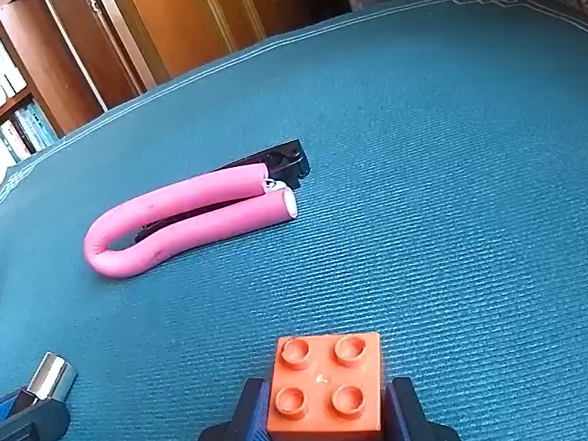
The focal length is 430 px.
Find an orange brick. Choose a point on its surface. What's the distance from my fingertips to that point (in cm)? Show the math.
Where the fingertips would meet: pixel (327, 399), depth ≈ 12.9 cm
Orange brick: pixel (328, 392), depth ≈ 11.4 cm
Ahead = object depth - fingertip depth = 11.4 - 12.9 = -1.5 cm
Right of the fingertips ≈ 0.0 cm
Down from the fingertips ≈ -0.6 cm
Straight-line distance = sqrt(ahead^2 + right^2 + down^2) = sqrt((-1.5)^2 + 0.0^2 + (-0.6)^2) = 1.6 cm
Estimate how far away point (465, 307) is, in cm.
13.9
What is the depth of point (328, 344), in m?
0.123
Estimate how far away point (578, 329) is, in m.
0.119
